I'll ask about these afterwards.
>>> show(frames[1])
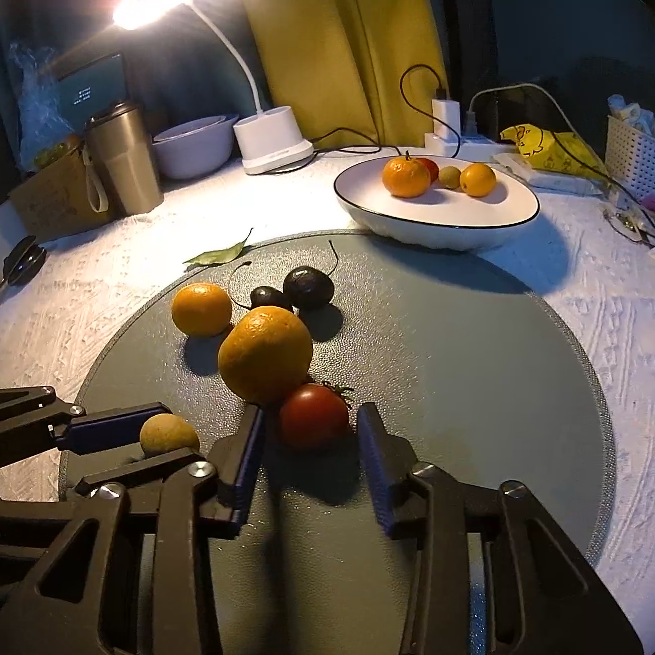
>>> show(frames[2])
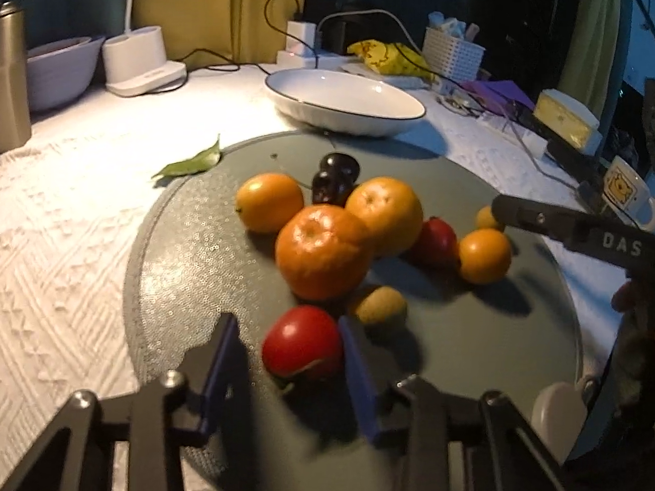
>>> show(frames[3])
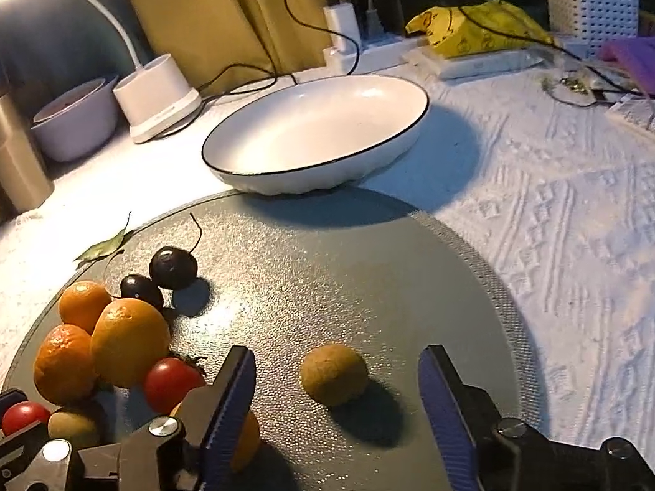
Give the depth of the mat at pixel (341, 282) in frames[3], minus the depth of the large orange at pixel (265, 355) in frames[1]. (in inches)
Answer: 2.9in
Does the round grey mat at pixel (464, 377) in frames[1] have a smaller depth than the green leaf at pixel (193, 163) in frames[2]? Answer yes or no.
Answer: yes
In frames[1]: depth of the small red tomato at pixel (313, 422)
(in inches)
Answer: approx. 4.4in
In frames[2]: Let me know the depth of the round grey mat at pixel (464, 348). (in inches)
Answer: approx. 5.3in
